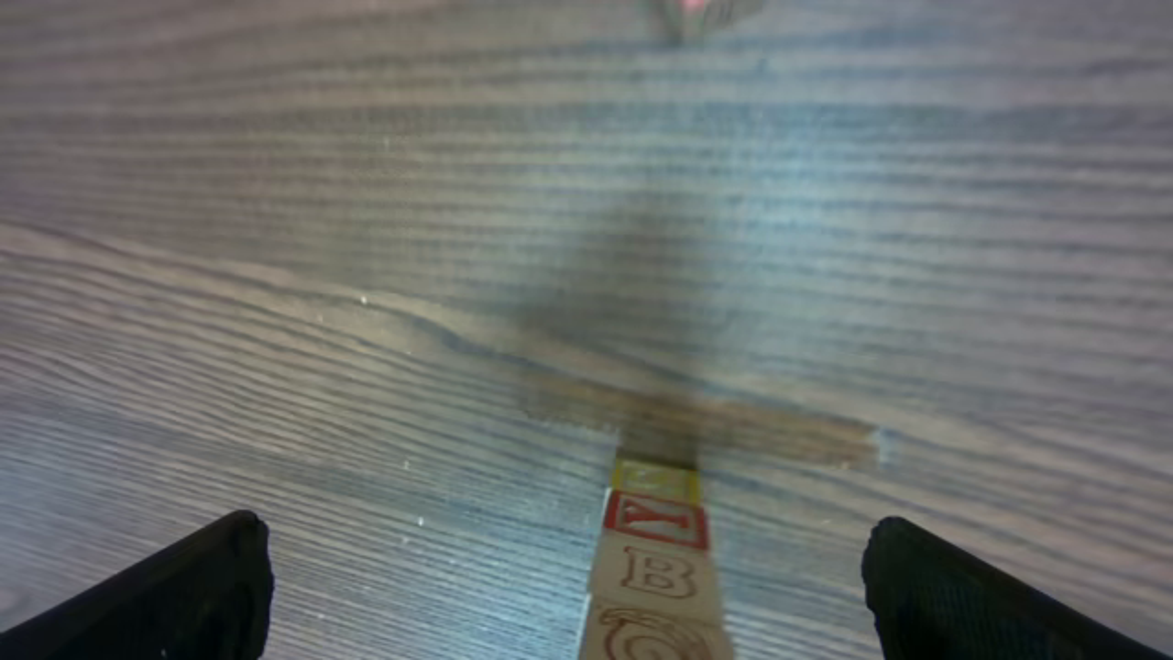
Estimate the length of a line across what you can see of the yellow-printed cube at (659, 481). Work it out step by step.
Real size ≈ 2.9 cm
Opposite edges: (615, 473), (699, 489)
Size in pixels = √((699 − 615)² + (489 − 473)²) = 86 px
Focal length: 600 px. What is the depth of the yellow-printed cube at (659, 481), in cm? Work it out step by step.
Distance = focal length × real size ÷ size in pixels = 600 × 2.9 ÷ 86 = 20.2 cm
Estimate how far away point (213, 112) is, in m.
0.226
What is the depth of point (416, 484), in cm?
23.0
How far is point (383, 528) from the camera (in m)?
0.234
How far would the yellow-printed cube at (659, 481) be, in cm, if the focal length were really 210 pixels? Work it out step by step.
Distance = focal length × real size ÷ size in pixels = 210 × 2.9 ÷ 86 = 7.1 cm
